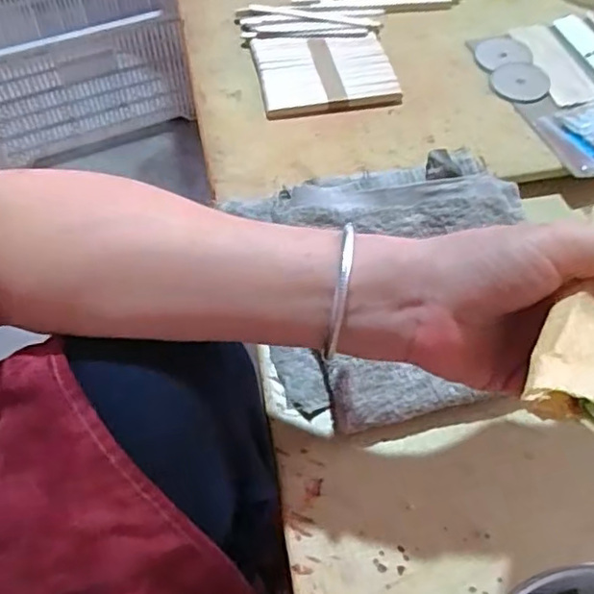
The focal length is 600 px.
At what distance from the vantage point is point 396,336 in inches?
11.30

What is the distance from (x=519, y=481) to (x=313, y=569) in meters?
0.141

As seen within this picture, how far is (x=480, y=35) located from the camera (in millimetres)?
616

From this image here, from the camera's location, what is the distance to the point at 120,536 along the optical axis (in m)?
0.308

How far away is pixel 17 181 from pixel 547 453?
13.86 inches

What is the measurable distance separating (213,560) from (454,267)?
0.208 metres

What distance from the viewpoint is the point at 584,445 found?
1.267ft

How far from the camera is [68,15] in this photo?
1679 millimetres

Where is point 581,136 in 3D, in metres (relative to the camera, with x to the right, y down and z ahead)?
(0.240, -0.136, 0.506)

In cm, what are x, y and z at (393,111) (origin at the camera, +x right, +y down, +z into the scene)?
(8.8, -16.9, 54.7)

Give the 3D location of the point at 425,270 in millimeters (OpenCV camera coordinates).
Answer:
(60, -12, 280)

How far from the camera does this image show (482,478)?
1.252 feet

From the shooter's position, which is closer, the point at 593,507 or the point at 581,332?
the point at 581,332

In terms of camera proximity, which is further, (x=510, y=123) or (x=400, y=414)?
(x=510, y=123)

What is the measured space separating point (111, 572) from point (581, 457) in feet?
0.949

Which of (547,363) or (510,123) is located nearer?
(547,363)

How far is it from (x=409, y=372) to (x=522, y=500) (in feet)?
0.338

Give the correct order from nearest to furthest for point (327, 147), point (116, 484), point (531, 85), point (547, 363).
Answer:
1. point (547, 363)
2. point (116, 484)
3. point (327, 147)
4. point (531, 85)

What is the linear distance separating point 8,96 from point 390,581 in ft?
4.564

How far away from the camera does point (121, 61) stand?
1442mm

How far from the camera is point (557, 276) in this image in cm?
26.9

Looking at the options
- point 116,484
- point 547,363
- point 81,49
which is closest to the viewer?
point 547,363

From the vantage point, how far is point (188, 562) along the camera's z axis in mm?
330
